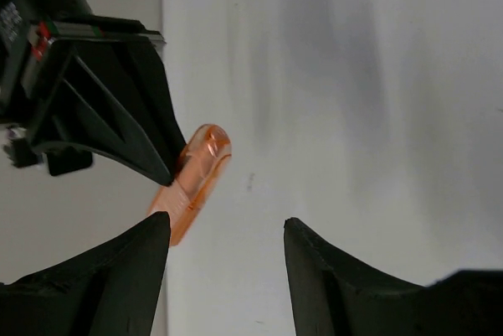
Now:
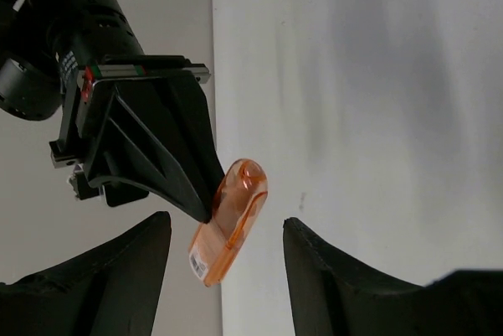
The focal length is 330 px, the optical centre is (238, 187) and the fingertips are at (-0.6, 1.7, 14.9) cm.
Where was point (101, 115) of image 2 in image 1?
[53, 76]
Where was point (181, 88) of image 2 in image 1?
[139, 54]
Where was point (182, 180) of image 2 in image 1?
[145, 145]
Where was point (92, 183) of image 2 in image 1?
[37, 148]
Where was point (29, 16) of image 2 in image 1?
out of view
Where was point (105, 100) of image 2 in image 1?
[60, 60]
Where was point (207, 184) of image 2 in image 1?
[169, 149]
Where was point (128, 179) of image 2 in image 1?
[81, 144]
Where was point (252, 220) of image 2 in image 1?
[215, 182]
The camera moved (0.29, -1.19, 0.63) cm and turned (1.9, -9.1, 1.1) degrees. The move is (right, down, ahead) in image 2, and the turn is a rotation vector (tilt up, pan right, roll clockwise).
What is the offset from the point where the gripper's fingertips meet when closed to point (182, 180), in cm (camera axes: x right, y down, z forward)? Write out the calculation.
Match in image 1: (145, 145)
Lens distortion: small
Corrected for the turn = (145, 145) rotated by (-1.9, 9.1, -1.1) degrees = (199, 158)
Parallax in y = 158 - 180 = -22 px
Pixels from centre = 158 - 187 = -29 px
Depth = (focal length * move down - pixels from centre * move ahead) / parallax = (330 * (-1.19) - (-29) * 0.63) / (-22) = (-392.7 - (-18.27)) / (-22) = -374.43 / (-22) = 17.0 cm
Right of the camera = (x - centre x) * depth / focal length = (182 - 238) * 17.0 / 330 = -2.9 cm
Down from the camera = (y - centre y) * depth / focal length = (180 - 187) * 17.0 / 330 = -0.4 cm
Offset = (right, down, depth) - fingertips = (-2.9, -0.4, 17.0) - (-0.6, 1.7, 14.9) = (-2.3, -2.1, 2.1) cm
Would closing now pinch that exact spot? no
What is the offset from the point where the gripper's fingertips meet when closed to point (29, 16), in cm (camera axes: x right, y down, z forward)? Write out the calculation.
Match in image 1: out of view, so can't triangulate
Estimated depth ~ 23.2 cm
Right of the camera ~ -14.9 cm
Down from the camera ~ -12.2 cm
Offset = (right, down, depth) - fingertips = (-14.9, -12.2, 23.2) - (-0.6, 1.7, 14.9) = (-14.3, -13.9, 8.3) cm
Would closing now pinch that exact spot? no
